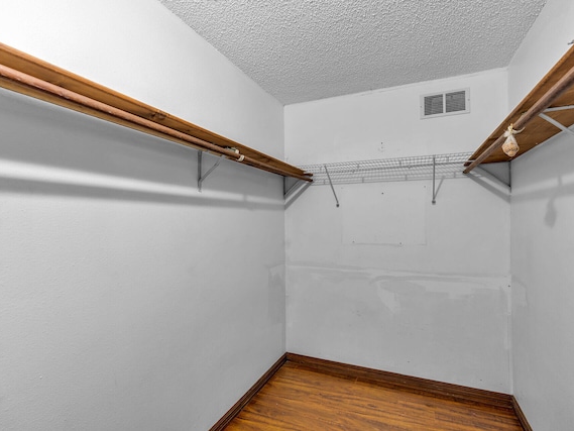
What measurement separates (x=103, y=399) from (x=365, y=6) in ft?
6.90

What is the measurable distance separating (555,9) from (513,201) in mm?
1092

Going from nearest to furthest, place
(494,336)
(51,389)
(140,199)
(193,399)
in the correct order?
(51,389) → (140,199) → (193,399) → (494,336)

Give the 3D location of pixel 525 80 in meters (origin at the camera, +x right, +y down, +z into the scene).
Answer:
(1.41, -0.80, 1.63)

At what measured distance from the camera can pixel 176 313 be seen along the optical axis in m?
1.45

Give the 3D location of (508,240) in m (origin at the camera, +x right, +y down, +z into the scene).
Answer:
(1.56, 0.18, 1.94)

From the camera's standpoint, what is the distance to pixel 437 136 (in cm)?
212

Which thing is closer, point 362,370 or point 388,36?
point 388,36

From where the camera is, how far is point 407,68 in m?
1.95

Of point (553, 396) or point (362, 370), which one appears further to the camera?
point (362, 370)

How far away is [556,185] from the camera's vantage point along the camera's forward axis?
1.30 metres

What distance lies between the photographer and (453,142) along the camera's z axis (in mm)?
2078

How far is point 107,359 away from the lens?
114cm

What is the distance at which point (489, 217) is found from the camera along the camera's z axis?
78.2 inches

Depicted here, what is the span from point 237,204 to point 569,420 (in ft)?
6.55

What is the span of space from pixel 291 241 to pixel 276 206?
14.5 inches

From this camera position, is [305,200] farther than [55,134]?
Yes

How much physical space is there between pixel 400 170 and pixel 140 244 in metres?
1.90

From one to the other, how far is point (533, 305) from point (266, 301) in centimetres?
174

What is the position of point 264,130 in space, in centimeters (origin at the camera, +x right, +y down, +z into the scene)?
(-18, -70, 232)

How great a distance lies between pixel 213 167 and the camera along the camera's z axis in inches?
63.4

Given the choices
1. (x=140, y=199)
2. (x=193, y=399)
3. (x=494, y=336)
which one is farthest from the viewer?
(x=494, y=336)

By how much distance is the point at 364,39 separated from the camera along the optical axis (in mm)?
1638
